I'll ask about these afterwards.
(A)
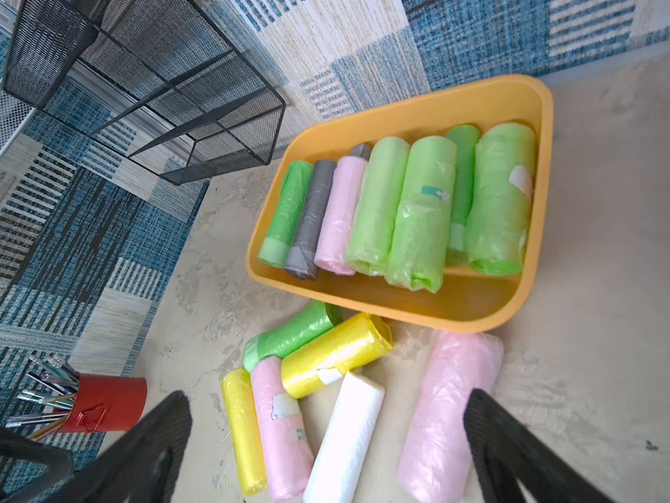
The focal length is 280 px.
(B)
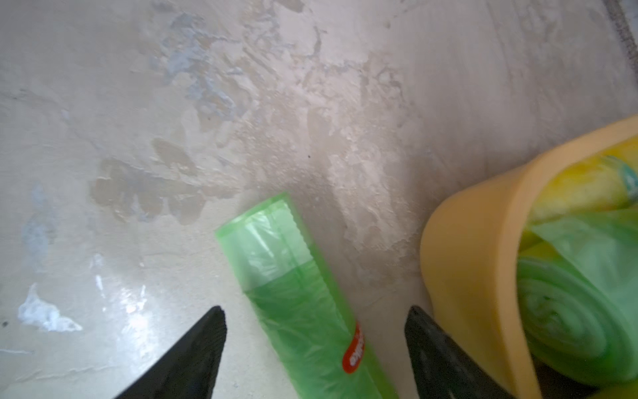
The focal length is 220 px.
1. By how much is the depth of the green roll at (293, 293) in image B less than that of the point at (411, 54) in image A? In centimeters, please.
28.9 centimetres
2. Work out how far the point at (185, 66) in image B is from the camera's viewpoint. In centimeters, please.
13.8 centimetres
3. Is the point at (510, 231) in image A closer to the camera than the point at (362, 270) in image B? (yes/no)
no
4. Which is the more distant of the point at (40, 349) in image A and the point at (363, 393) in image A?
the point at (40, 349) in image A
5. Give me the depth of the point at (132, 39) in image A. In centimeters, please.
48.6 centimetres
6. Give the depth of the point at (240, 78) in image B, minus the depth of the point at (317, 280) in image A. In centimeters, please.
-25.2 centimetres
